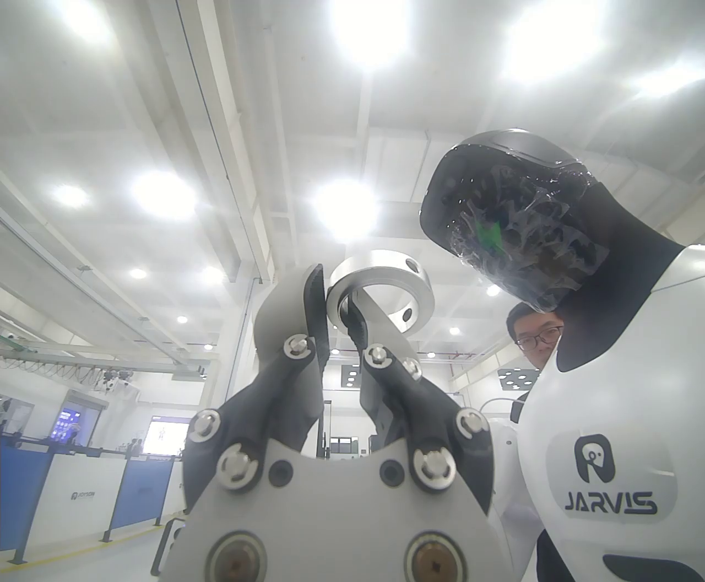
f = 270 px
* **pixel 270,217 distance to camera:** 3.2 meters
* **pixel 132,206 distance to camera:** 2.9 meters
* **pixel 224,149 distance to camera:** 2.2 meters
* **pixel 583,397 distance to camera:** 0.2 meters
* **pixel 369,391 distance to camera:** 0.1 meters
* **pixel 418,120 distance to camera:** 2.4 meters
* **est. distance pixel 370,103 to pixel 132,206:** 2.8 meters
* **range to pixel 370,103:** 2.3 meters
